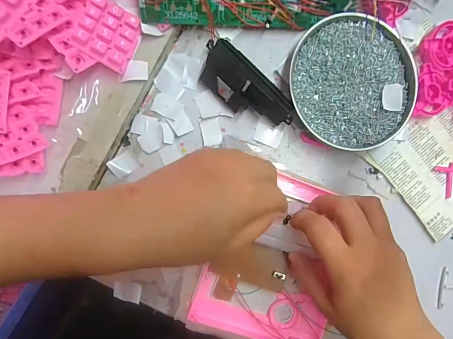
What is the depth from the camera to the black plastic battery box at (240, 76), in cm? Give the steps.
Edge pixels: (207, 44), (292, 122)
Physical size across the view ≈ 11.6 cm
Size in the image = √((292 - 207)² + (122 - 44)²) = 115 px
Focal length ≈ 320 px
Distance from the camera = focal length × physical size / size in the image = 320 × 11.6 / 115 = 32.3 cm
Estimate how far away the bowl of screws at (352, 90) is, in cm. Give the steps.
Edge pixels: (352, 12), (352, 152)
Physical size across the view ≈ 15.0 cm
Size in the image = 152 - 12 = 140 px
Distance from the camera = focal length × physical size / size in the image = 320 × 15.0 / 140 = 34.3 cm
